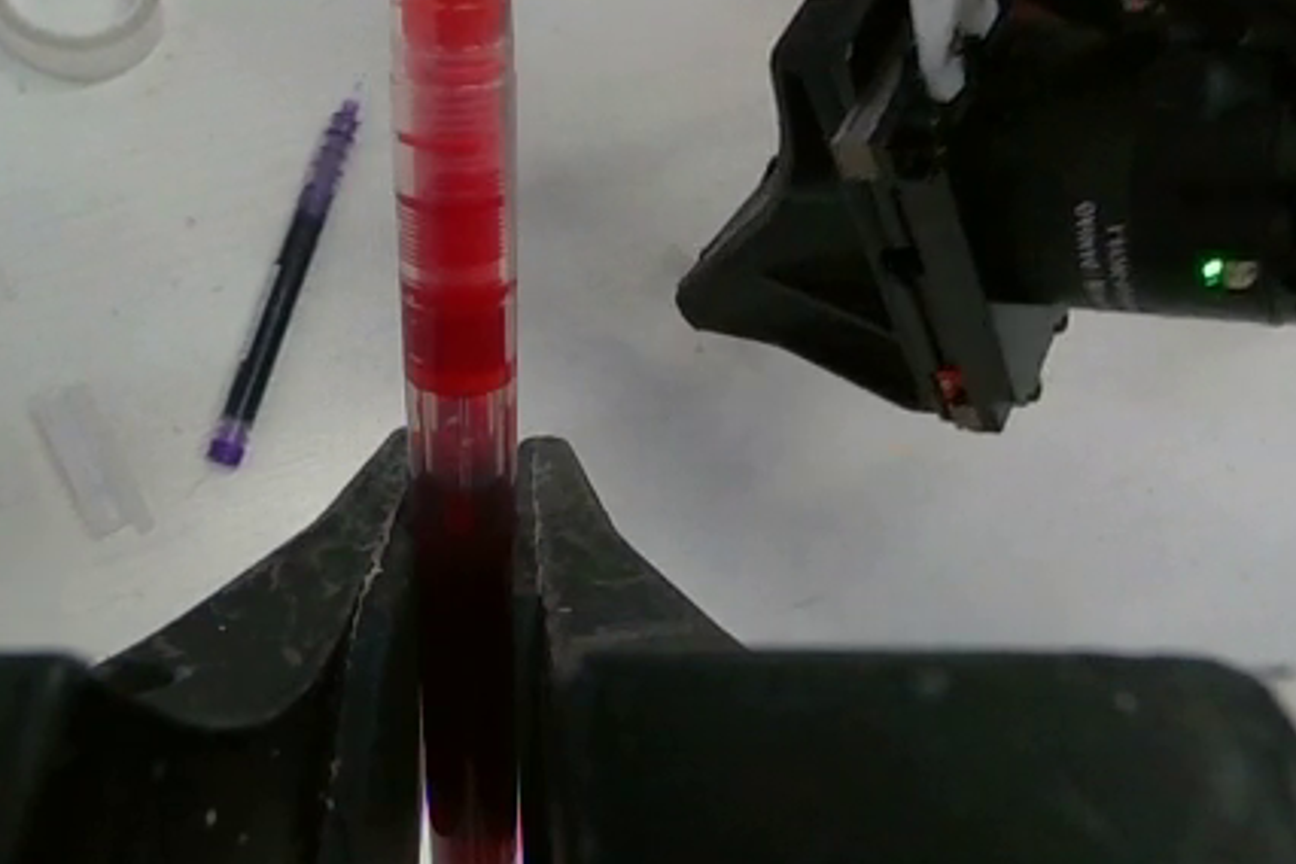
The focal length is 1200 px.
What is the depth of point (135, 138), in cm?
34.9
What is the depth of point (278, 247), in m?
0.35
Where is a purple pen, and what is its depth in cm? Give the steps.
Position in the image: (314, 202)
Edge pixels: (222, 463), (348, 98)
Size in the image = √((348 - 222)² + (463 - 98)²) = 386 px
Actual size ≈ 11.7 cm
Distance = focal length · actual size / size in the image = 1200 · 11.7 / 386 = 36.4 cm
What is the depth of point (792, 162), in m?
0.24
